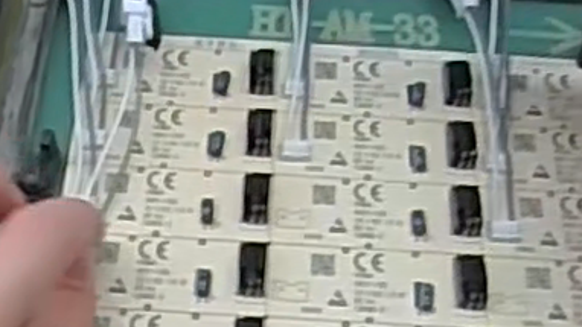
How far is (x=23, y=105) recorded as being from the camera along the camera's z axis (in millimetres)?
333

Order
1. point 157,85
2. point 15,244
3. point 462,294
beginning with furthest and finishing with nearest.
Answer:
point 157,85 > point 462,294 > point 15,244

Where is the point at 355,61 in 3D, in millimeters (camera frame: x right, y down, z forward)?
(22, -35, 359)

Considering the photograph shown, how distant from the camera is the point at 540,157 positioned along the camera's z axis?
34.4 centimetres

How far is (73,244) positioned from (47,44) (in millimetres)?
107

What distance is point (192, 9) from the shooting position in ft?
1.194

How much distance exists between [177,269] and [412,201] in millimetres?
76

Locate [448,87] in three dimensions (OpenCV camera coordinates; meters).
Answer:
(0.052, -0.025, 0.353)

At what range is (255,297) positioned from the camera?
1.026ft

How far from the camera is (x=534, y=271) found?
12.72 inches

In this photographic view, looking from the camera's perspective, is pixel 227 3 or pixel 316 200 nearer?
pixel 316 200

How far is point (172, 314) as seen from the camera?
31.0 centimetres

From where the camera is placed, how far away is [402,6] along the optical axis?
372mm

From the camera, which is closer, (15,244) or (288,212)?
(15,244)

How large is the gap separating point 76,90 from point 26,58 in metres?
0.020

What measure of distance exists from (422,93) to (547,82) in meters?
0.044

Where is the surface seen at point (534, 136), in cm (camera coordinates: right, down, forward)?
(7.9, -0.9, 34.7)

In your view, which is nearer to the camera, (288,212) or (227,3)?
(288,212)

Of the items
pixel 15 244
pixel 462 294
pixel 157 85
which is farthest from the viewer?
pixel 157 85

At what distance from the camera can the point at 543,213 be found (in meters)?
0.334

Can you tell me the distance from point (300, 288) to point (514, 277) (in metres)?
0.064

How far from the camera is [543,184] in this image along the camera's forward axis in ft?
1.113

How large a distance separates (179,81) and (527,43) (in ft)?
0.399
